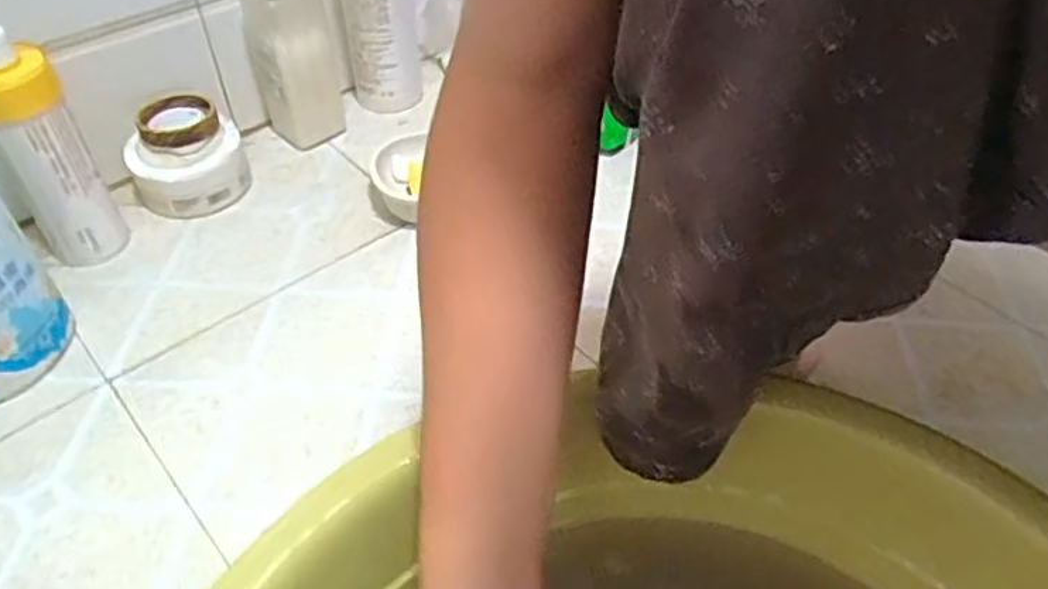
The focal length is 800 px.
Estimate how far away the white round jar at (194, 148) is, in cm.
77.0
